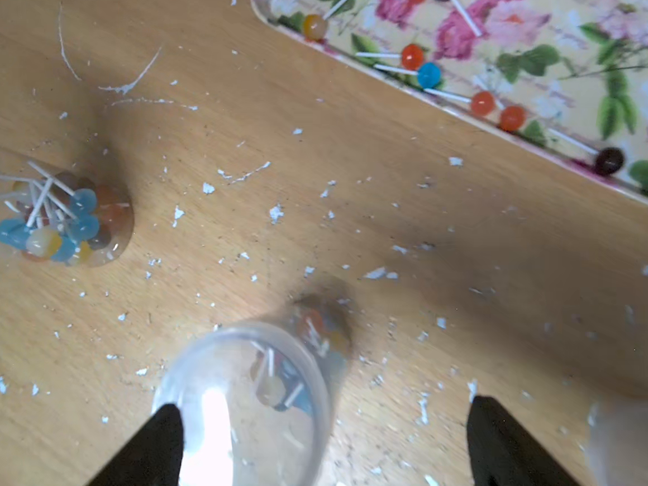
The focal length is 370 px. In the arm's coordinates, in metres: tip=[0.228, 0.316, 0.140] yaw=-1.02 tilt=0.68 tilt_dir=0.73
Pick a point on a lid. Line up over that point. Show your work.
Lid: at (247, 389)
Where the gripper would land: (330, 399)
Offset right in the image ≈ -0.025 m
Offset up in the image ≈ 0.004 m
Image right, in the arm's axes = (cos(yaw), sin(yaw)) = (cos(-1.02), sin(-1.02)) = (0.523, -0.852)
Image up, in the arm's axes = (-sin(yaw), cos(yaw)) = (0.852, 0.523)
Move = offset right * image right + offset up * image up = -0.025 * (0.523, -0.852) + 0.004 * (0.852, 0.523) = (-0.010, 0.023) m
Target = tip + move = (0.228, 0.316) + (-0.010, 0.023) = (0.218, 0.339) m
Length of the move = sqrt((-0.010)^2 + 0.023^2) = 0.025 m
Already lined up (within 0.02 m)? 0.025 >= 0.02, so no
